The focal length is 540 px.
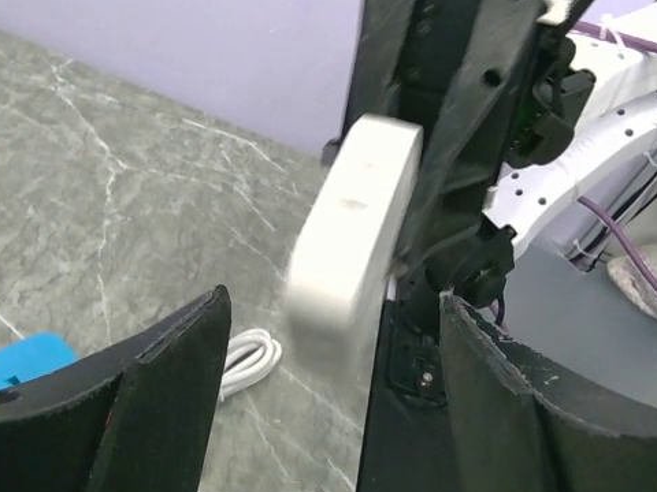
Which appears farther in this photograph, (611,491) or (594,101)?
(594,101)

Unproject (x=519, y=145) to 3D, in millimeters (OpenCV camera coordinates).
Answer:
(116, -61, 318)

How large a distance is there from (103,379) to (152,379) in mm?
11

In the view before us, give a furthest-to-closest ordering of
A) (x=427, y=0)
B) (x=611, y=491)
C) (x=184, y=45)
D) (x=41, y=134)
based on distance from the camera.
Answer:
(x=184, y=45)
(x=41, y=134)
(x=427, y=0)
(x=611, y=491)

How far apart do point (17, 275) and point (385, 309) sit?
342mm

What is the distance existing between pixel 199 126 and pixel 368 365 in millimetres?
406

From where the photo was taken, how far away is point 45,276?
467mm

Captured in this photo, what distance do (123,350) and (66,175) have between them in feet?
1.736

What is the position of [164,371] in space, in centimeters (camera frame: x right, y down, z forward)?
(-3.1, 2.4, 10.3)

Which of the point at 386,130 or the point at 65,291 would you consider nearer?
the point at 386,130

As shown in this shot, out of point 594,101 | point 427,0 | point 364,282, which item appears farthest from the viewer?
point 594,101

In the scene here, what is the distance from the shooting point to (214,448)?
0.404 meters

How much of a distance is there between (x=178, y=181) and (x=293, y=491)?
37.1cm

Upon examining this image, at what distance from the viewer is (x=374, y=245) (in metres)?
0.123

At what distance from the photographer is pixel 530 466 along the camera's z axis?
0.072 m

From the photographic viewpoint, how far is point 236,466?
1.311 ft

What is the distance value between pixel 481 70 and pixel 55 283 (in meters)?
0.412

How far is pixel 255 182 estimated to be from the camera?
2.209 ft

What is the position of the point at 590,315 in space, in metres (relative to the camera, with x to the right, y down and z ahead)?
(0.354, 0.093, 0.704)

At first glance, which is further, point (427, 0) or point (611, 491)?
point (427, 0)

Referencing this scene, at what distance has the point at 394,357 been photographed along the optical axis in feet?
1.690

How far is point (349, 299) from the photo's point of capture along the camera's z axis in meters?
0.120

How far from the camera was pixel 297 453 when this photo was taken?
424mm
